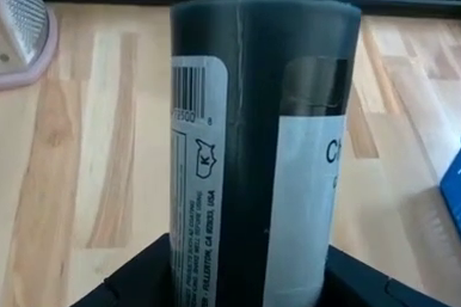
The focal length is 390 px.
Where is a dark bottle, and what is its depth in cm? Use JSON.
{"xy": [264, 37], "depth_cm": 5.7}
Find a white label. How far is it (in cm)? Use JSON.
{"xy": [309, 140], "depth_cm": 6.3}
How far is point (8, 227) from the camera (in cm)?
28.6
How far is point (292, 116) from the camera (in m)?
0.061
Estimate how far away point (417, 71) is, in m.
0.416
